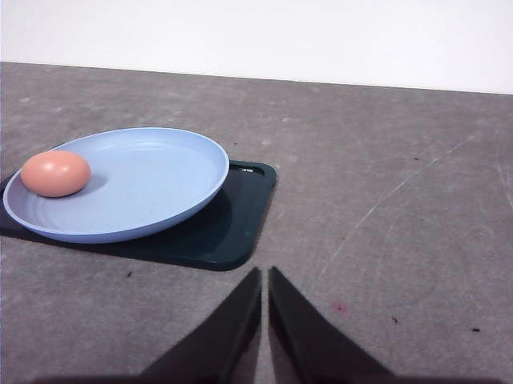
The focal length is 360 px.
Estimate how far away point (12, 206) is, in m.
0.306
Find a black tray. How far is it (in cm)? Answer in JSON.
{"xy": [214, 240], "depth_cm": 30.7}
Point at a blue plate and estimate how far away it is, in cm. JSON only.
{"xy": [155, 175], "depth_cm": 38.1}
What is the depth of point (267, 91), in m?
0.650
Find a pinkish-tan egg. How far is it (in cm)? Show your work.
Location: (52, 174)
Edges: (55, 150), (55, 196)
Span in pixels = 196 − 150 = 46 px
Real span ≈ 4.3 cm
Distance from the camera = focal length × real span / span in pixels = 360 × 4.3 / 46 = 33.7 cm
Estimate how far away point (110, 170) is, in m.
0.388
